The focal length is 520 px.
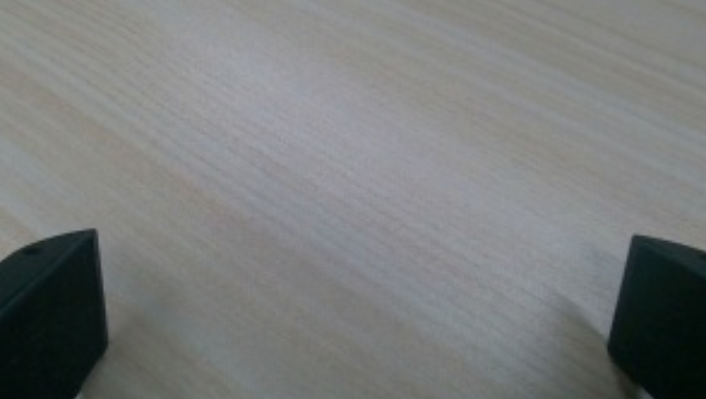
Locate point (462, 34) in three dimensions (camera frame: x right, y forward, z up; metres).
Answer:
(0.027, 0.134, 0.041)

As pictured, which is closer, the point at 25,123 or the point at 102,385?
the point at 102,385

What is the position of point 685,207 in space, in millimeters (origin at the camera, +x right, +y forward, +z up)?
(69, 115, -2)

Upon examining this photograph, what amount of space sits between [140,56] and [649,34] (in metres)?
0.13

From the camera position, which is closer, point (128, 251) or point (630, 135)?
point (128, 251)

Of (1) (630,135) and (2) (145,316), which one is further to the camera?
(1) (630,135)

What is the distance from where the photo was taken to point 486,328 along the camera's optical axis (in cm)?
10.0

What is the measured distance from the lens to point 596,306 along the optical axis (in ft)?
0.34

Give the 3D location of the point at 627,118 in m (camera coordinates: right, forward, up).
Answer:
(0.062, 0.125, 0.018)

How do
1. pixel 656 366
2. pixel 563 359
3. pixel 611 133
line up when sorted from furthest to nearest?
pixel 611 133 → pixel 563 359 → pixel 656 366

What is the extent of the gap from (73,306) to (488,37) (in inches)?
4.42

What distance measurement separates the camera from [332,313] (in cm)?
9.8

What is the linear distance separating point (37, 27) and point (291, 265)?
0.09 metres

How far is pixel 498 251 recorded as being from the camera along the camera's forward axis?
0.351ft

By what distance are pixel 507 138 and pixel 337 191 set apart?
1.60 inches

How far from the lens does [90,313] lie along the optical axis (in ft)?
0.24

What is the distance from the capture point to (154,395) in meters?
0.09

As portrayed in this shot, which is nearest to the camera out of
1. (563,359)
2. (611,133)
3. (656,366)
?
(656,366)

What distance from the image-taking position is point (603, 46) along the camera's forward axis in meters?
0.14

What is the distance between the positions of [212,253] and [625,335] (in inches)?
2.93

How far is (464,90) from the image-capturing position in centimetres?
12.6

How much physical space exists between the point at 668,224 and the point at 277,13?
10.1 centimetres

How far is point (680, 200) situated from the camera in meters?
0.12
